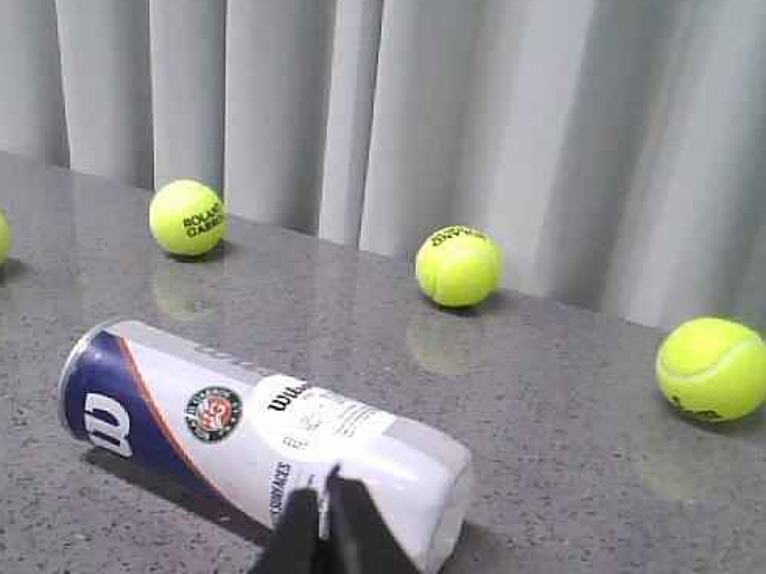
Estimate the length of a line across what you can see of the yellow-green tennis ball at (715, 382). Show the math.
Actual size ≈ 6.7 cm
Edge pixels: (715, 318), (715, 420)
Size in the image = 420 - 318 = 102 px
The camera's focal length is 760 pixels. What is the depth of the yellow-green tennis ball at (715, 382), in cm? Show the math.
Distance from the camera = focal length · actual size / size in the image = 760 · 6.7 / 102 = 49.9 cm
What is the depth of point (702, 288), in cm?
61.7
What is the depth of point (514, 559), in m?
0.382
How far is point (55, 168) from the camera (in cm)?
89.6
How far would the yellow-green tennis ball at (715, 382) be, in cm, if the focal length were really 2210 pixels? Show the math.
Distance from the camera = focal length · actual size / size in the image = 2210 · 6.7 / 102 = 145.2 cm
